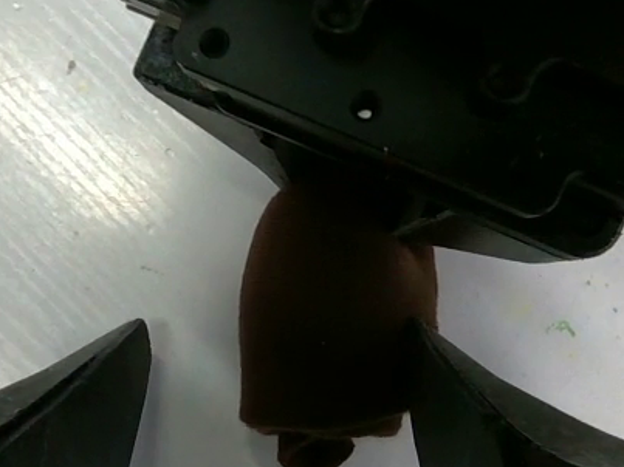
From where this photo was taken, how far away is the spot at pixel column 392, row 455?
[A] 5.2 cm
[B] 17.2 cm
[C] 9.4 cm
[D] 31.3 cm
B
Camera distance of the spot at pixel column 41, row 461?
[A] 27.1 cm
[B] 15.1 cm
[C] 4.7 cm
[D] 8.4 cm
D
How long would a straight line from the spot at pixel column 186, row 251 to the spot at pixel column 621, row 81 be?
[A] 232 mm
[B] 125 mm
B
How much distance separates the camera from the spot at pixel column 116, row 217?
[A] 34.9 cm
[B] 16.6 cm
B
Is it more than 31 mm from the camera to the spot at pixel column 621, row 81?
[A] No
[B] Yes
B
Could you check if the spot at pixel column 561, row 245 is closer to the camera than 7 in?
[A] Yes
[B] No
A
